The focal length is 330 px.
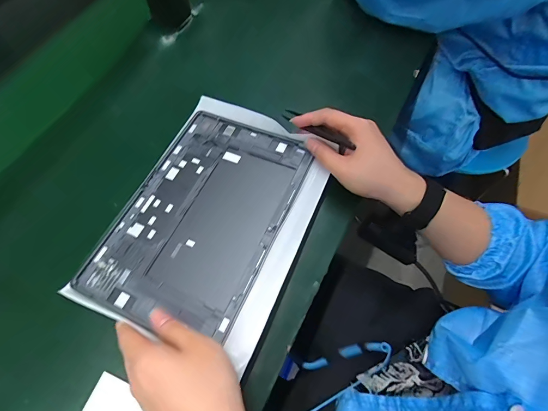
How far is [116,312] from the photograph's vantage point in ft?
1.038

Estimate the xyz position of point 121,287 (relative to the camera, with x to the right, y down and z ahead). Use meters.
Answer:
(-0.151, 0.081, 0.331)

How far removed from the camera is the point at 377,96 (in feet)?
2.527

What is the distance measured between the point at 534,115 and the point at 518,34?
0.181 meters

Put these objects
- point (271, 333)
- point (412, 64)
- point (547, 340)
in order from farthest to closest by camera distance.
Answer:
1. point (412, 64)
2. point (271, 333)
3. point (547, 340)

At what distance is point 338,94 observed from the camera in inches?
31.54

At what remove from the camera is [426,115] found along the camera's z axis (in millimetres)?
647

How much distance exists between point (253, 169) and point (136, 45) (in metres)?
0.316

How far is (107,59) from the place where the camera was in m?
0.546

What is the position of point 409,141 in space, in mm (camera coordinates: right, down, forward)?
(290, -135, 710)

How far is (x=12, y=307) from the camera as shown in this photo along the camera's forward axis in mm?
332

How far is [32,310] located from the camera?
13.34 inches

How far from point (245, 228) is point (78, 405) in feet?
0.738

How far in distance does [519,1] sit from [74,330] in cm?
66.4

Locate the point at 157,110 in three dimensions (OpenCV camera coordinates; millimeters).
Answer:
(-202, -164, 577)

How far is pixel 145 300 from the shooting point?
1.056 feet

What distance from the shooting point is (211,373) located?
256 mm

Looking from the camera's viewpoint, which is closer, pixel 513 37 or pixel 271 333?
pixel 271 333

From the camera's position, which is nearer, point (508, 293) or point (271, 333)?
point (271, 333)

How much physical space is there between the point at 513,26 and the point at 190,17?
0.488 metres

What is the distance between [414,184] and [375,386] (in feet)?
0.698

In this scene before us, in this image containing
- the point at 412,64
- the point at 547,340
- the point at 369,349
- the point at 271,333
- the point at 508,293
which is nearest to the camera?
the point at 547,340

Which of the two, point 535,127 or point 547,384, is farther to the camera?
point 535,127
